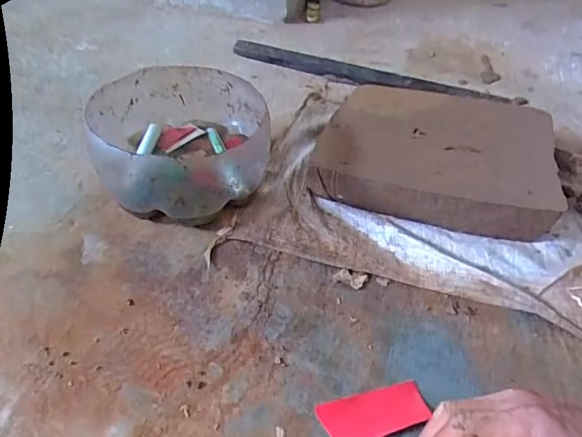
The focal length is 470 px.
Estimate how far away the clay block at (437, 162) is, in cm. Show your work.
Endpoints: (309, 160), (567, 203)
Physical span ≈ 41.4 cm
Span in the image = √((567 - 309)² + (203 - 160)²) = 262 px
Depth = focal length × physical span / span in the image = 470 × 41.4 / 262 = 74.3 cm
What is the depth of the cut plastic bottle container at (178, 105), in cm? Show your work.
Endpoints: (87, 145), (270, 145)
Physical span ≈ 26.6 cm
Span in the image = 270 - 87 = 183 px
Depth = focal length × physical span / span in the image = 470 × 26.6 / 183 = 68.3 cm
